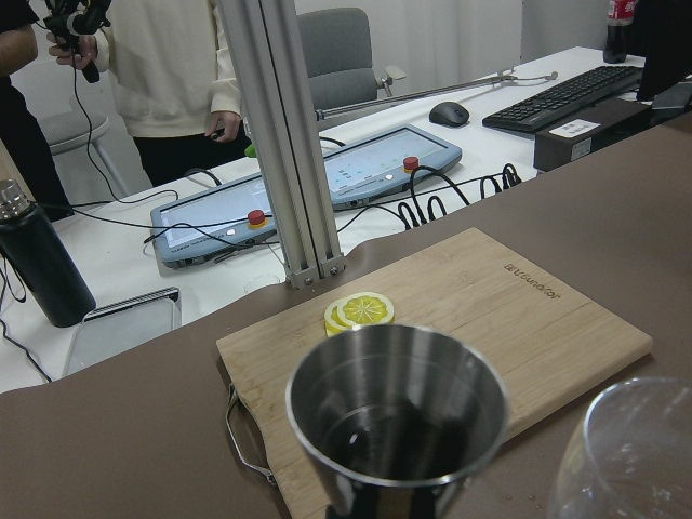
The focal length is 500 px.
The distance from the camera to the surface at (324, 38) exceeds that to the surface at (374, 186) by 1.157 m.
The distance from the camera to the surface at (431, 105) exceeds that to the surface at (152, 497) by 0.899 m.
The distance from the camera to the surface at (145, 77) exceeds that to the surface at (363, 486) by 1.080 m.
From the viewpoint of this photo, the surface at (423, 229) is 0.646 m away.
